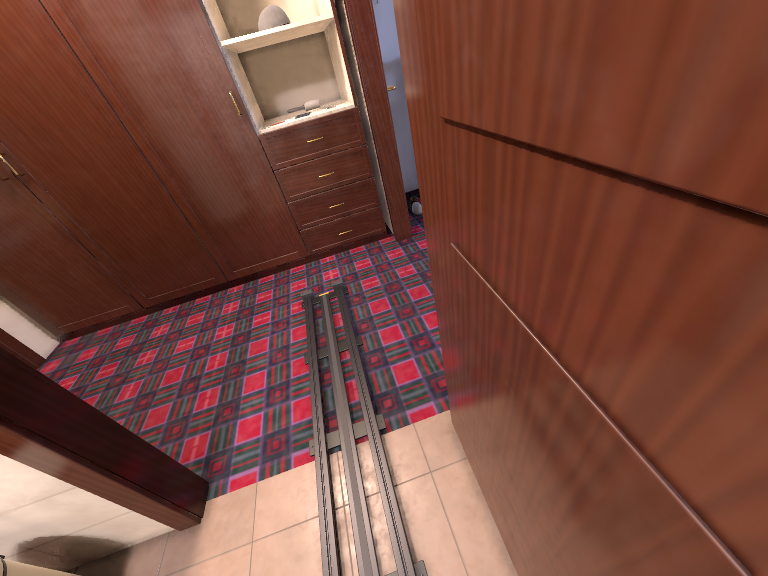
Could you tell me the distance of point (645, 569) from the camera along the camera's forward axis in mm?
227

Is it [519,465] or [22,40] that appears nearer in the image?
[519,465]

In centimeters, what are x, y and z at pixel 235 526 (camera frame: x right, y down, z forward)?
(-48.8, 78.3, 97.4)

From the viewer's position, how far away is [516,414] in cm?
39.6

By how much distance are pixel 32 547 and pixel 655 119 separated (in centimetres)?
158.0

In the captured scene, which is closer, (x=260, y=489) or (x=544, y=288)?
(x=544, y=288)

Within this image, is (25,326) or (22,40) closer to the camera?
(22,40)

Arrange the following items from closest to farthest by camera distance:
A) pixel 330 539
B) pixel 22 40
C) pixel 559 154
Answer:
pixel 559 154 → pixel 330 539 → pixel 22 40

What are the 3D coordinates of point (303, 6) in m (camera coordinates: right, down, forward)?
(-0.498, -1.742, 1.836)

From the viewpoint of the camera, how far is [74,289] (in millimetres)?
1892

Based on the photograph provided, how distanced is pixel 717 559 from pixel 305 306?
1.716m

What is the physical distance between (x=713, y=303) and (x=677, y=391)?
0.059 meters

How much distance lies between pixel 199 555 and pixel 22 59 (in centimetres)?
213.2

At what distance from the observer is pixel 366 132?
2012mm

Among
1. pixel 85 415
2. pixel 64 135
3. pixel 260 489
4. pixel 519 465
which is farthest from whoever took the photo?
pixel 64 135

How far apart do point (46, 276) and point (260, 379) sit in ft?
5.214

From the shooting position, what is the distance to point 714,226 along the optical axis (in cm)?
12.2

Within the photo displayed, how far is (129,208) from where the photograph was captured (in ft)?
5.640

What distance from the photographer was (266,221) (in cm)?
195.8

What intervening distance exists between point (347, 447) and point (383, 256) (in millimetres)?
1290

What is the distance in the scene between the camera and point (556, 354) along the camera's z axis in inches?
10.48

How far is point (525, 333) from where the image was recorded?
301 millimetres

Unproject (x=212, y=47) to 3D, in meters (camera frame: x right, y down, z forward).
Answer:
(-0.825, -1.157, 1.427)
